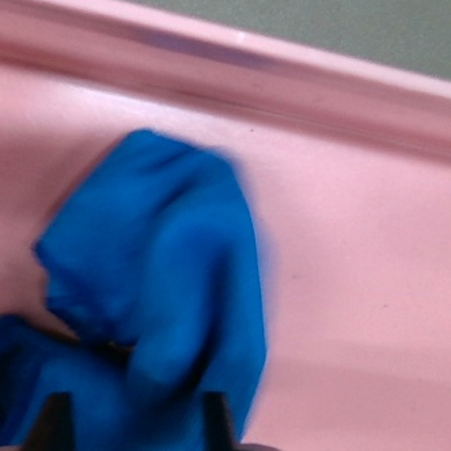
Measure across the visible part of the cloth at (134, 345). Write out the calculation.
Actual span ≈ 9.9 cm
Edges: (75, 449), (235, 174)
Apparent span = √((235 − 75)² + (449 − 174)²) = 318 px
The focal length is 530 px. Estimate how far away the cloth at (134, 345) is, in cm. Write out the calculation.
Distance = focal length × actual span ÷ apparent span = 530 × 9.9 ÷ 318 = 16.5 cm
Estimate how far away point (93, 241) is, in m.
0.175
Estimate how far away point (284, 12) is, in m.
0.189
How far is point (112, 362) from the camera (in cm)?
18.4
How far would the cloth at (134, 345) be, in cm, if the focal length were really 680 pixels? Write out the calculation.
Distance = focal length × actual span ÷ apparent span = 680 × 9.9 ÷ 318 = 21.2 cm
